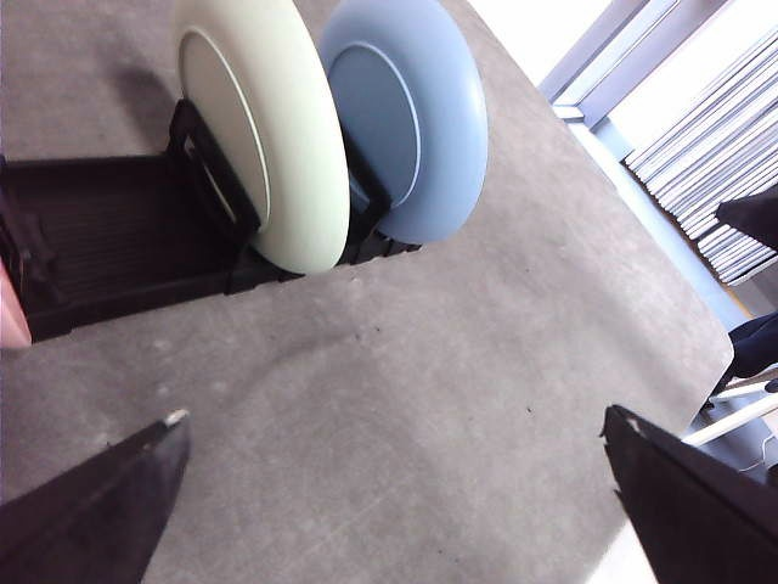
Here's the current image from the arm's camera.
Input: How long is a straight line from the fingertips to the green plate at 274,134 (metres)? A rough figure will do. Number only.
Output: 0.20
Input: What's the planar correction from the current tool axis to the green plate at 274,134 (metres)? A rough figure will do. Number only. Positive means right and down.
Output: (-0.06, -0.05)
